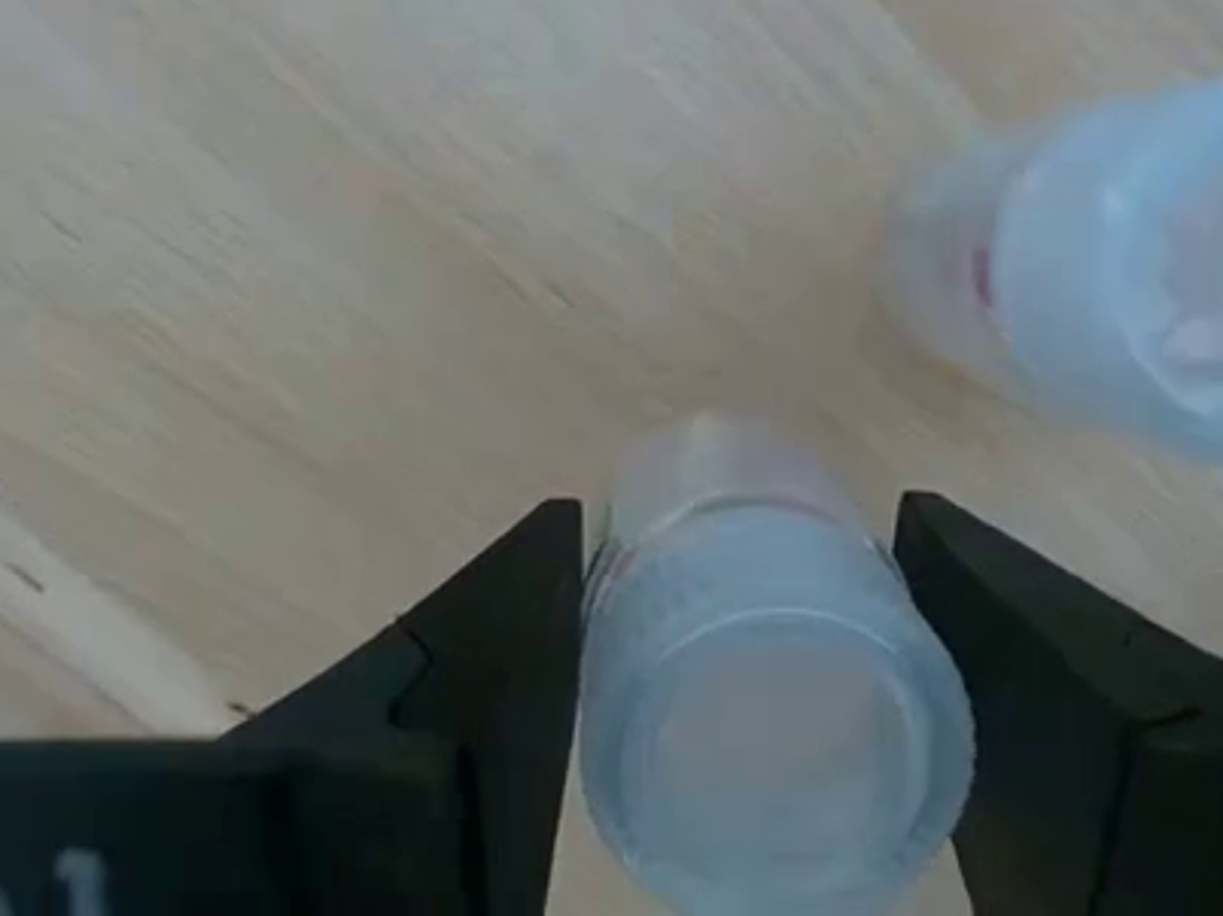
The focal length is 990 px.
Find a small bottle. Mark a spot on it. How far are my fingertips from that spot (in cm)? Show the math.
Where the fingertips would meet: pixel (727, 540), depth ≈ 10.9 cm
Small bottle: pixel (774, 689), depth ≈ 7.9 cm
Ahead = object depth - fingertip depth = 7.9 - 10.9 = -3.0 cm
Right of the fingertips ≈ 0.1 cm
Down from the fingertips ≈ 0.7 cm
Distance = √(ahead² + right² + down²) = √((-3.0)² + 0.1² + 0.7²) = 3.1 cm
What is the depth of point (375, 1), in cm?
26.6
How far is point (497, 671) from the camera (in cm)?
7.5
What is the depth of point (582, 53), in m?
0.268
